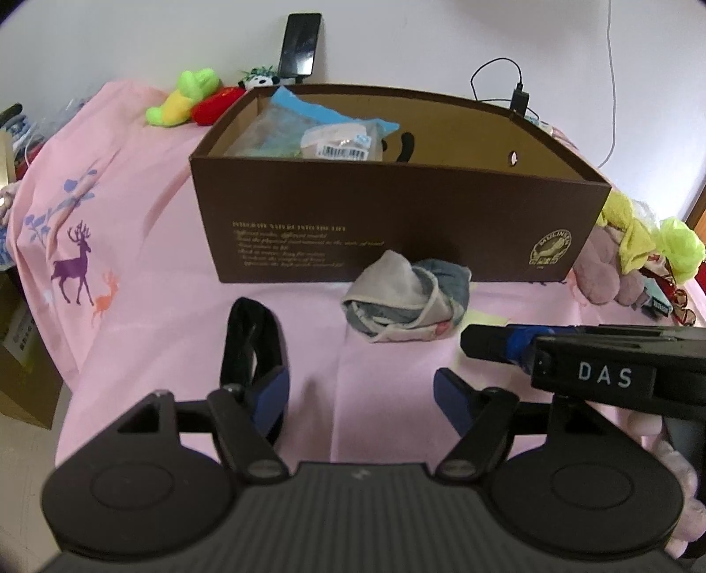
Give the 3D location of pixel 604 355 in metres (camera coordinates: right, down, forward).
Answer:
(0.072, 0.018, 0.078)

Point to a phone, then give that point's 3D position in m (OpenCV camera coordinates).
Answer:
(302,44), at (-0.120, -0.499, 0.511)

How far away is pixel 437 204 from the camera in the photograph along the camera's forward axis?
19.3cm

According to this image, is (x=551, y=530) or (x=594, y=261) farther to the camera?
(x=594, y=261)

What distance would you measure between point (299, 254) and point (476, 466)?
0.614 feet

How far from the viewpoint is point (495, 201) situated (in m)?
0.19

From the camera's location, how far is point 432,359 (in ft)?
0.69

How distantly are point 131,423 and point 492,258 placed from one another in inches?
9.63

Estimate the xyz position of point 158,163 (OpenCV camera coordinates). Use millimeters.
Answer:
(-297, -190, 384)

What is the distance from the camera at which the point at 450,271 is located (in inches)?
8.29

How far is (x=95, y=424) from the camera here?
144 mm

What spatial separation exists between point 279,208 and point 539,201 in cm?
17.1

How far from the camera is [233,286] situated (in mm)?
242

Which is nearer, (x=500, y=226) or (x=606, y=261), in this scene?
(x=500, y=226)

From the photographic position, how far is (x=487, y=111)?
33.5 centimetres

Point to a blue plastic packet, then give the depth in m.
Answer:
(318, 132), 0.208 m

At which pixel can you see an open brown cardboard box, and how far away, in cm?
(397, 229), 20.9 cm

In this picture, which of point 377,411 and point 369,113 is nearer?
point 377,411

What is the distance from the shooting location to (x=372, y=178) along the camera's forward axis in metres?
0.18

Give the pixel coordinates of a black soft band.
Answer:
(251, 334)

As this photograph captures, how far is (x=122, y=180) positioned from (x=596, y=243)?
0.60 m
